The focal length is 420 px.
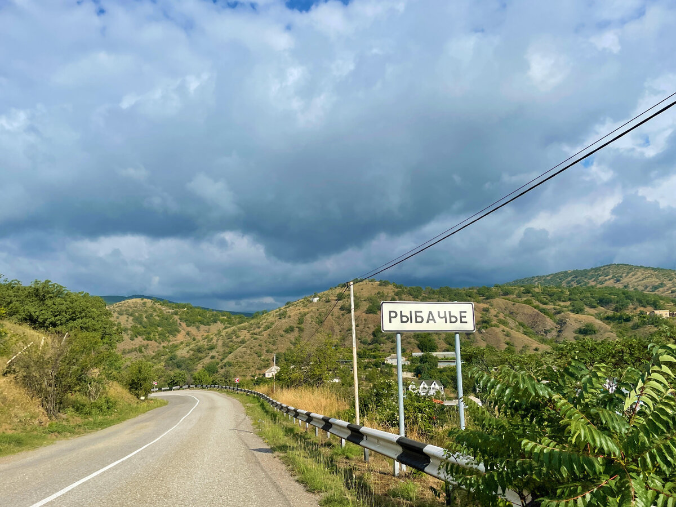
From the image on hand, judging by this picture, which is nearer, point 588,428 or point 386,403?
point 588,428

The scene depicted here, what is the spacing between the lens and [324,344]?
96.8 feet

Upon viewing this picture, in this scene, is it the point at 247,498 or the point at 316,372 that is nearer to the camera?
the point at 247,498

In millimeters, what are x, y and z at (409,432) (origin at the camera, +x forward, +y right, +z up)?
(9484, 1601, -4031)

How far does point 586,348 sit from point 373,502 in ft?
18.6

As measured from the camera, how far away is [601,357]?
8.62 meters

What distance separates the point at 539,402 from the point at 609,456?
55 cm

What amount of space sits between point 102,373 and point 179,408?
21.1 ft

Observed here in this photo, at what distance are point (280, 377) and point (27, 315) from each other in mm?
22567

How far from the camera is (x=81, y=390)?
977 inches

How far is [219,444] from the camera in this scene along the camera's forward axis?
12.1m

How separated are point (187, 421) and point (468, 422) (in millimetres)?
15981

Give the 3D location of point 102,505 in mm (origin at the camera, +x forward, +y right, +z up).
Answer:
(5832, -3249, -3475)

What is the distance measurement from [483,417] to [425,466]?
2538mm

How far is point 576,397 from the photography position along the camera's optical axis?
276cm

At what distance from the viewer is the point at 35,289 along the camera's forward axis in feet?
125

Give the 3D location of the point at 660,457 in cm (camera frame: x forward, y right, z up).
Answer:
(231, 177, -112)

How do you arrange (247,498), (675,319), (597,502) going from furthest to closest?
(675,319)
(247,498)
(597,502)

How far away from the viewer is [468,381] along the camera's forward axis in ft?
12.6

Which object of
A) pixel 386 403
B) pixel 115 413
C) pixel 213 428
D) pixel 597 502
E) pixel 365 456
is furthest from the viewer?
pixel 115 413

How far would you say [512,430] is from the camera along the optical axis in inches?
114

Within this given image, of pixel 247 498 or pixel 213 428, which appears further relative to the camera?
pixel 213 428

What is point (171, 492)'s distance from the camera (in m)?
6.52
